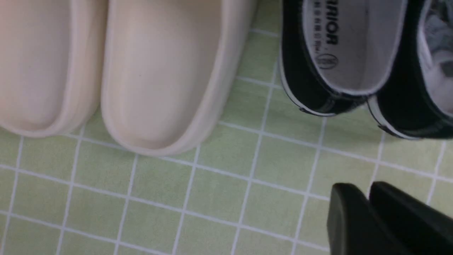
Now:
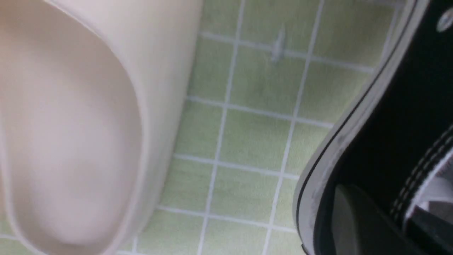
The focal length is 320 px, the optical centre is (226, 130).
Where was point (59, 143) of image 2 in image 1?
[152, 54]
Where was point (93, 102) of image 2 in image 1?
[182, 22]
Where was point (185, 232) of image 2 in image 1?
[240, 147]
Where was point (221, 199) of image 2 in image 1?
[272, 119]
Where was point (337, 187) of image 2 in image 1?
on the gripper
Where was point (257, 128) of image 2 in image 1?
hidden
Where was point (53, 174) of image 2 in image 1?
[144, 79]
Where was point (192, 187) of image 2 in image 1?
[248, 107]
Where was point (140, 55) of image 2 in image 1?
out of view
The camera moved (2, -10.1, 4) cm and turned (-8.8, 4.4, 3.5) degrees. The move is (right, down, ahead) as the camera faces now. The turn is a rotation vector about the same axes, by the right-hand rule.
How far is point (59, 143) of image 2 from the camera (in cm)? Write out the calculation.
Same point in image 1: (152, 54)
Lens distortion: small
Without the rotation = (152, 54) rotated by (8.8, -4.4, -3.5) degrees = (115, 3)
Shift in y = 3 − 143 = -140 px
Pixels from centre = 3 − 130 = -127 px
Depth = (focal length × move down − pixels from centre × move ahead) ÷ shift = (320 × (-10.1) − (-127) × 4) ÷ (-140) = (-3232 − (-508)) ÷ (-140) = -2724 ÷ (-140) = 19.5 cm
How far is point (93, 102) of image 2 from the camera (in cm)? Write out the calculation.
Same point in image 1: (182, 22)
Lens distortion: small
Without the rotation = (182, 22) rotated by (8.8, -4.4, -3.5) degrees = (144, -34)
Shift in y = -34 − 102 = -136 px
Pixels from centre = -34 − 130 = -164 px
Depth = (focal length × move down − pixels from centre × move ahead) ÷ shift = (320 × (-10.1) − (-164) × 4) ÷ (-136) = (-3232 − (-656)) ÷ (-136) = -2576 ÷ (-136) = 18.9 cm
